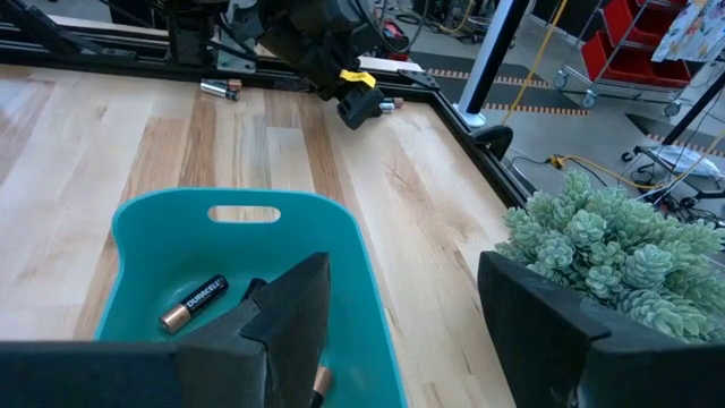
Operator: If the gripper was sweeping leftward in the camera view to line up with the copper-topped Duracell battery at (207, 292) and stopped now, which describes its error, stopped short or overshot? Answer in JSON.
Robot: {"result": "stopped short"}
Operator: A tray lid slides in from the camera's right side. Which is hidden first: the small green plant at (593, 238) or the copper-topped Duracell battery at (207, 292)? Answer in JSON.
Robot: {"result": "the small green plant"}
